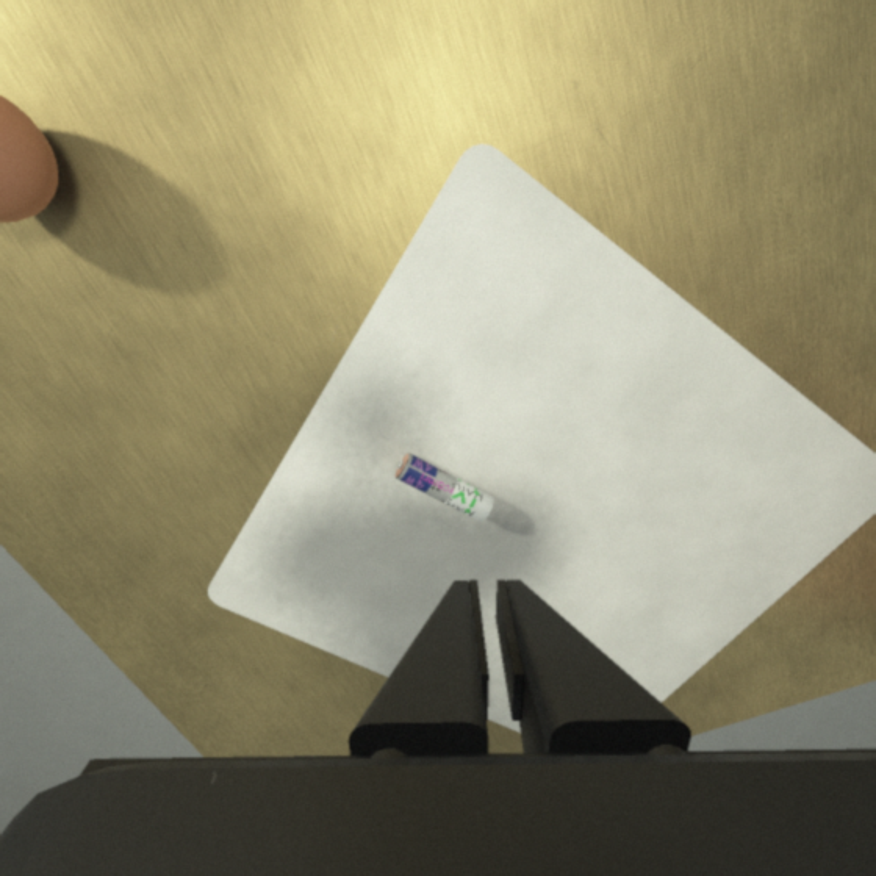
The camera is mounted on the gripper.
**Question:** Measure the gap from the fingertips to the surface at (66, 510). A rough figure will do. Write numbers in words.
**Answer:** twenty-four centimetres

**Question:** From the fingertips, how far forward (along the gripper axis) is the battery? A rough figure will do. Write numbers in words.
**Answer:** twelve centimetres

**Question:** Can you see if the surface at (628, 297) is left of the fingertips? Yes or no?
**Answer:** no

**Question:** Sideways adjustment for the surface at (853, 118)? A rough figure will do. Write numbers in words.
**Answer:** right by sixteen centimetres

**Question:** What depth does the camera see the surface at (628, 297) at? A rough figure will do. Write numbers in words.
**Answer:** twenty-one centimetres

